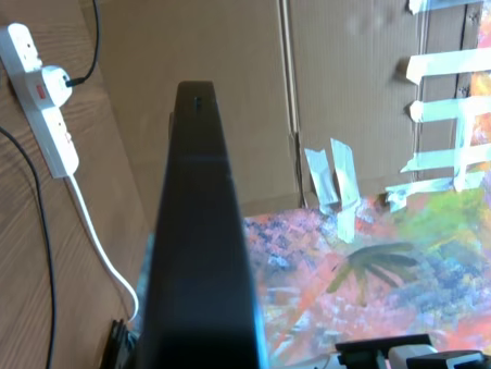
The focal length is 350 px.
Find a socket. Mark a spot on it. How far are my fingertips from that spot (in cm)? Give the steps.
Where the fingertips would meet: pixel (195, 322), depth ≈ 9.5 cm
Socket: pixel (13, 38), depth ≈ 43.0 cm
Ahead = object depth - fingertip depth = 43.0 - 9.5 = 33.5 cm
Right of the fingertips ≈ -22.6 cm
Down from the fingertips ≈ -22.7 cm
Straight-line distance = √(ahead² + right² + down²) = √(33.5² + (-22.6)² + (-22.7)²) = 46.3 cm
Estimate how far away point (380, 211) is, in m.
1.014
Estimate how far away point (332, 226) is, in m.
1.034
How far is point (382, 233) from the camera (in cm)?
104.8
